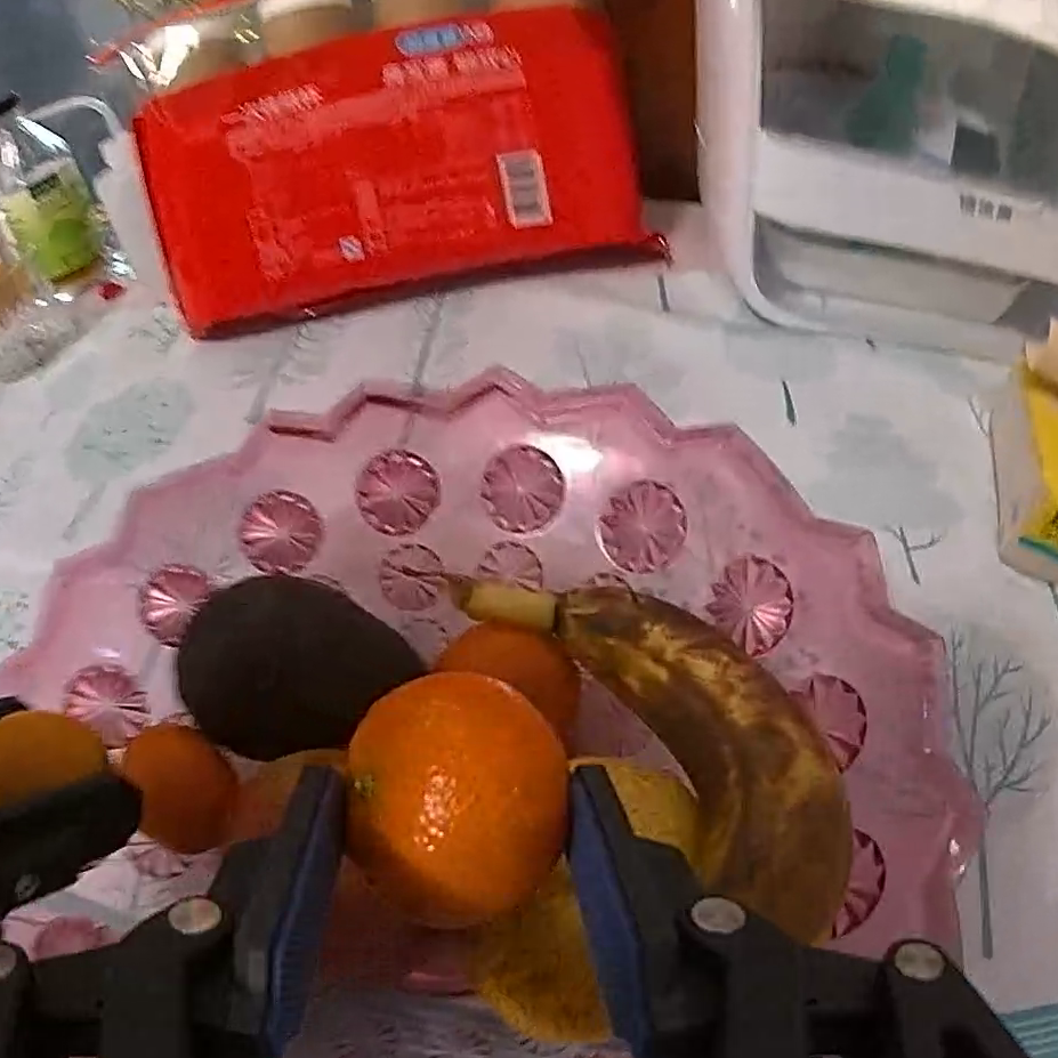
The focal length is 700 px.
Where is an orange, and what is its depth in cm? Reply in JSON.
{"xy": [454, 793], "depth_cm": 10.5}
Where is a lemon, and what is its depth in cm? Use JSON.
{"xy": [550, 969], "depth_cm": 13.1}
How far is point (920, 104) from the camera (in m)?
0.20
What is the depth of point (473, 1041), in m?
0.17
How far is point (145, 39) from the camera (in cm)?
28.4
